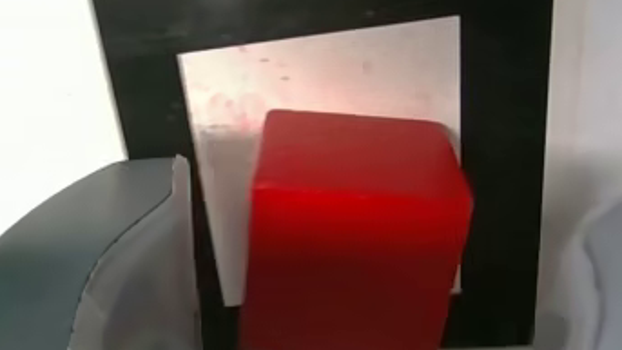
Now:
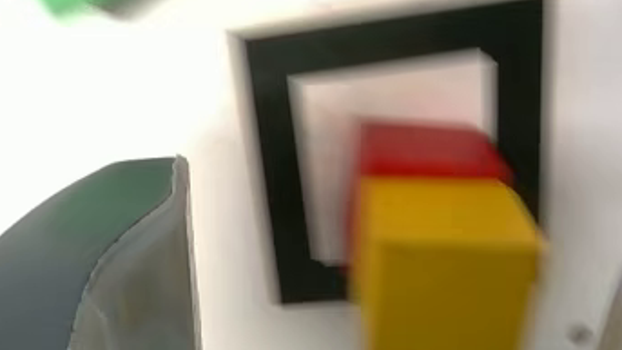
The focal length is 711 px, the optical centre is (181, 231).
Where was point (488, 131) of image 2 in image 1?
[455, 130]
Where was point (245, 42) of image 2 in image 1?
out of view
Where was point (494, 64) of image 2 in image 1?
[462, 24]
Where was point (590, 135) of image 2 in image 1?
[607, 133]
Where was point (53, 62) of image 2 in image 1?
out of view
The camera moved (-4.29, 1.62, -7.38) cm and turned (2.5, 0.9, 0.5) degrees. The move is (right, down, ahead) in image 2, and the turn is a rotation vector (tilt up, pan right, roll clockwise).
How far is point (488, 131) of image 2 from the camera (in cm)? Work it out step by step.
Match in image 1: (455, 130)
Lens distortion: small
With the camera's turn undone = (455, 130) rotated by (-2.5, -0.9, -0.5) degrees = (440, 160)
Parallax in x = 440 - 488 = -48 px
Pixels from centre = 440 - 181 = 259 px
Depth = (focal length * move right - pixels from centre * move ahead) / parallax = (711 * (-4.29) - 259 * (-7.38)) / (-48) = (-3050.19 - (-1911.42)) / (-48) = -1138.77 / (-48) = 23.7 cm
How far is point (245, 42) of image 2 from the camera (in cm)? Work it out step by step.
Match in image 1: out of view, so can't triangulate
Estimated depth ~ 23.6 cm
